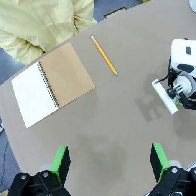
What's the spatial distance between the spot at pixel (155, 6) and the yellow pencil located at (105, 56), in cm?
31.8 cm
What's the spatial distance between the spot at pixel (16, 5) and the spot at pixel (73, 103), in cm?
38.9 cm
What's the spatial distance between the spot at pixel (159, 64) and the spot at pixel (23, 47), in cm?
53.0 cm
